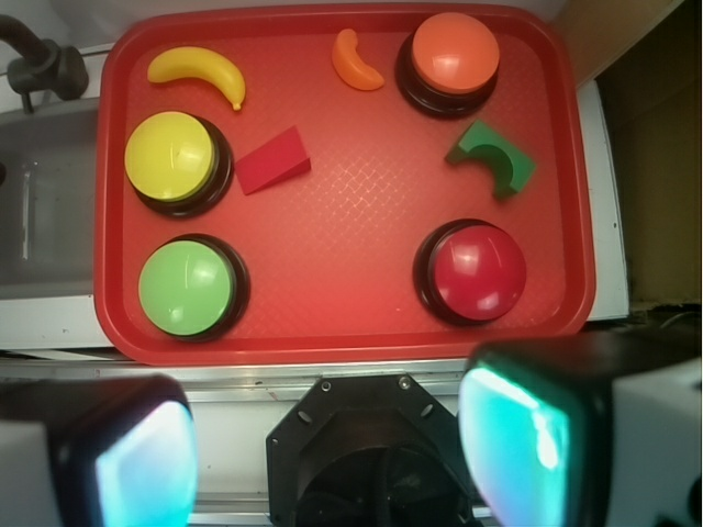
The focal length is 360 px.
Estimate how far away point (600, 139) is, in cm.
31.8
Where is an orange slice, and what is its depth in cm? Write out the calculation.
Position in the image: (357, 60)
Edges: (336, 36), (369, 91)
Size in the image = sqrt((369 - 336)^2 + (91 - 36)^2) = 64 px
Actual size: about 5.6 cm
Distance = focal length * actual size / size in the image = 360 * 5.6 / 64 = 31.5 cm
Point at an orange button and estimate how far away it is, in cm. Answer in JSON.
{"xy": [453, 60], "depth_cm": 28.4}
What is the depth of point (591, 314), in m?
0.307
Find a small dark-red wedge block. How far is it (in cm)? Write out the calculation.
Position in the image: (272, 161)
Edges: (237, 174), (304, 147)
Size in the image = sqrt((304 - 237)^2 + (174 - 147)^2) = 72 px
Actual size: about 6.2 cm
Distance = focal length * actual size / size in the image = 360 * 6.2 / 72 = 31.0 cm
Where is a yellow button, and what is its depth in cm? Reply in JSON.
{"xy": [174, 161], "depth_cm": 27.3}
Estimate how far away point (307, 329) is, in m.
0.300
